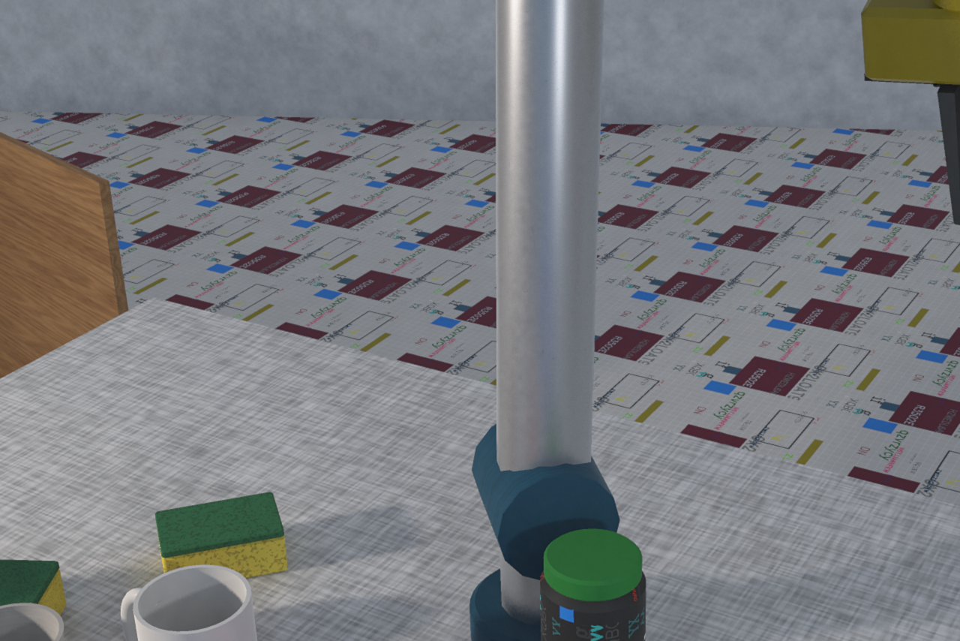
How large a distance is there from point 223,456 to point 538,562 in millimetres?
429

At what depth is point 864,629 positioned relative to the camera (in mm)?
1077

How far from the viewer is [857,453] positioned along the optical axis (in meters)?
2.55

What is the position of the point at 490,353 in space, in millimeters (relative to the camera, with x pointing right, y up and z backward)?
(20, -64, -2942)

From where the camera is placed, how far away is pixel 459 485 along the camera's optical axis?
127.4 centimetres

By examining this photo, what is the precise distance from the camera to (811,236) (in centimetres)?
342.1

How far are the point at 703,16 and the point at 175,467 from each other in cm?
300.5

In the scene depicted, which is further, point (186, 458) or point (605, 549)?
point (186, 458)

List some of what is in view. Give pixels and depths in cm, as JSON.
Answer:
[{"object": "jar", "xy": [592, 588], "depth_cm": 90.9}]

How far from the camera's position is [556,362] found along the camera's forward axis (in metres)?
0.95

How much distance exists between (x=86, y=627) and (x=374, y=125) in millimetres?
3252

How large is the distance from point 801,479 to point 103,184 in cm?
95.0

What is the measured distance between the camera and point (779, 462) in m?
1.29

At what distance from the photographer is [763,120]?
162.59 inches

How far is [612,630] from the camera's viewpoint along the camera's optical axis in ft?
3.02

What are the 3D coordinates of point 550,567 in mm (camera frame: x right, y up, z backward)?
(44, -151, -925)

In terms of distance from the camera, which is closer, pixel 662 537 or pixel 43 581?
pixel 43 581

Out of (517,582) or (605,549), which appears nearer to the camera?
(605,549)
